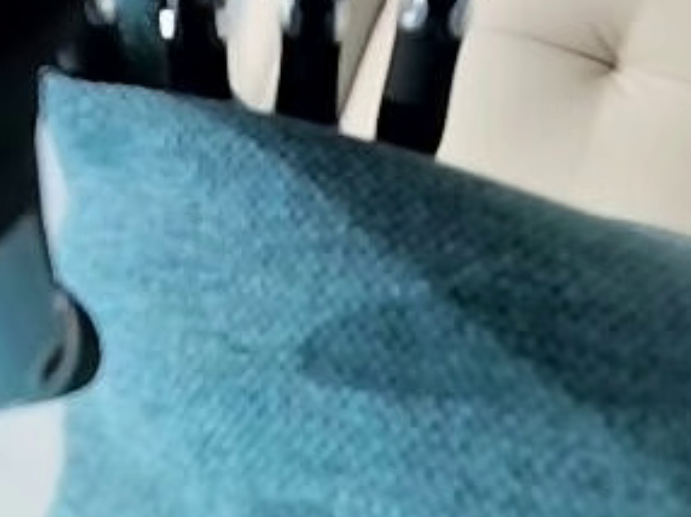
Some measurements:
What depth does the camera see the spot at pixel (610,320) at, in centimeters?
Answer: 9.7
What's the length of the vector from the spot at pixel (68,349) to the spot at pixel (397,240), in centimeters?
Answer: 4.5
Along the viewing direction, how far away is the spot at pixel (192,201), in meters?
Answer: 0.108
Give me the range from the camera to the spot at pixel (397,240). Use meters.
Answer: 0.099
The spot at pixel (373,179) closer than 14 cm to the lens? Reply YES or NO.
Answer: YES
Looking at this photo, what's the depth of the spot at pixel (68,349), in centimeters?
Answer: 9.9
